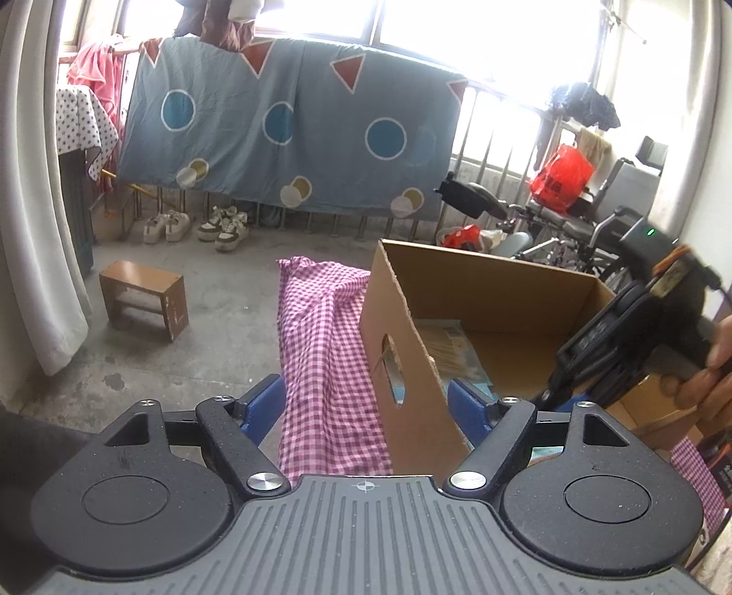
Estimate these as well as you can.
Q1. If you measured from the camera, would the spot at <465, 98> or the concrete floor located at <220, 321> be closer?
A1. The concrete floor located at <220, 321> is nearer.

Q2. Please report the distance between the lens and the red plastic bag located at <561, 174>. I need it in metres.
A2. Depth: 1.24 metres.

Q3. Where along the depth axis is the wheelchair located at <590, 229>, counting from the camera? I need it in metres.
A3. 1.17 metres.

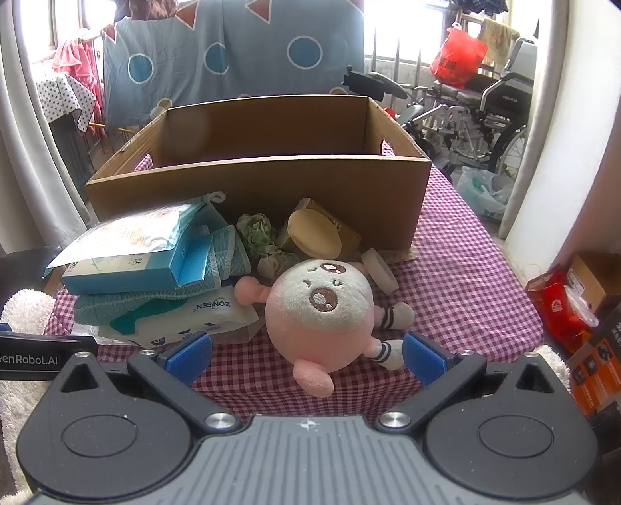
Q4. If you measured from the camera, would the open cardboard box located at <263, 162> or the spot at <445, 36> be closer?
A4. The open cardboard box located at <263, 162> is nearer.

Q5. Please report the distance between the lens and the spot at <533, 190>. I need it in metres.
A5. Depth: 0.86 metres.

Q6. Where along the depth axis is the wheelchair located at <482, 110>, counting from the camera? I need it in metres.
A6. 0.97 metres.

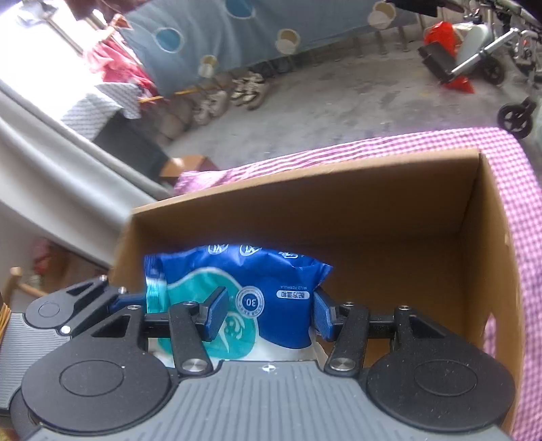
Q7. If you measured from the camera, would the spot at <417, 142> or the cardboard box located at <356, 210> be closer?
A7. The cardboard box located at <356, 210> is nearer.

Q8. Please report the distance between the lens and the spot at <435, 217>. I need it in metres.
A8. Depth: 0.18 metres.

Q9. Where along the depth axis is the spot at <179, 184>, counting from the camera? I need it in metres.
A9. 0.45 metres.

